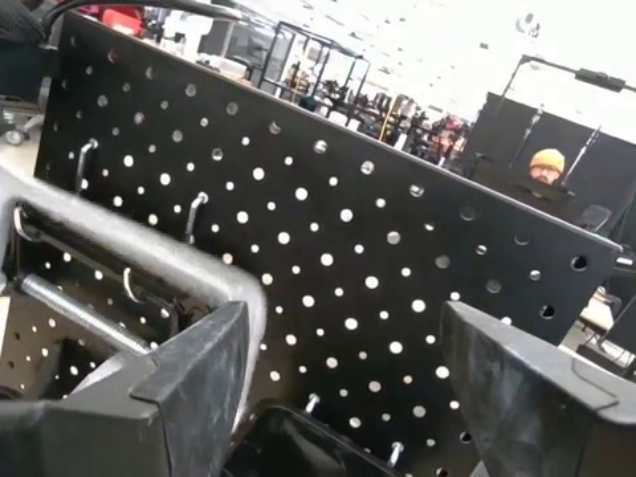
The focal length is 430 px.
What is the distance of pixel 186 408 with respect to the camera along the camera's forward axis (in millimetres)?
65

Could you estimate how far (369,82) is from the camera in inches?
150.54

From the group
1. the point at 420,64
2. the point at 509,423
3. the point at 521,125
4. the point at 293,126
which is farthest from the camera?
the point at 420,64

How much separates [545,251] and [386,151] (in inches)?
3.31

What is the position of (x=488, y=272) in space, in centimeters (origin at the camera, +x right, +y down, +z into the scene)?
(7.9, 1.6, 20.1)

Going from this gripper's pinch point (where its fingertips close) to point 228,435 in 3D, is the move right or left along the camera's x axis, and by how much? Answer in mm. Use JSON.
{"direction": "left", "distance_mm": 26}

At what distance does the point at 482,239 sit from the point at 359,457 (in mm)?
123

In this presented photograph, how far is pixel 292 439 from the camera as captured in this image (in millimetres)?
219

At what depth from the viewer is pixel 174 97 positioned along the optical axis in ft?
0.76

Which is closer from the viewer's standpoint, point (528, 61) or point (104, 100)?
point (104, 100)

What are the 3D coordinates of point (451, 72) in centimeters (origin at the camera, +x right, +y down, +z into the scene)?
(111.6, -140.0, 363.9)

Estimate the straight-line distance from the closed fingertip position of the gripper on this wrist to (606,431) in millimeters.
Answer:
62

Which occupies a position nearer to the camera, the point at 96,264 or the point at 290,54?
the point at 96,264

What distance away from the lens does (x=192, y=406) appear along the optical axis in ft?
0.22

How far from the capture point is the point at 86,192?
258mm

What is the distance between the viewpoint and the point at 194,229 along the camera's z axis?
240mm

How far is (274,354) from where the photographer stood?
23.9cm

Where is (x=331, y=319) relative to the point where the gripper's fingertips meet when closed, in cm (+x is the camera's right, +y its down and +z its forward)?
(0.0, 2.4, 11.7)

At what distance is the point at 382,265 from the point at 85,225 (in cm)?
16.2

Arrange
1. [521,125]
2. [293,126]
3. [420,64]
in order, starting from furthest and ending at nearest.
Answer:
1. [420,64]
2. [521,125]
3. [293,126]

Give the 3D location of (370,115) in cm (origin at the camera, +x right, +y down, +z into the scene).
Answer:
(46.1, -109.4, 384.7)

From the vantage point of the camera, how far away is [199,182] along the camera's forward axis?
23.5 cm

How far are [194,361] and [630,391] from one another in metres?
0.07

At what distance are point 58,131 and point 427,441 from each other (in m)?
0.28

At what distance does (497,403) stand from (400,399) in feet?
0.50

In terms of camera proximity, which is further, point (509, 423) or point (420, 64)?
point (420, 64)

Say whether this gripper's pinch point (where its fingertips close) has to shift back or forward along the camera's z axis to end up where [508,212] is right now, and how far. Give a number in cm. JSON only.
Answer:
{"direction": "forward", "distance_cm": 8.6}
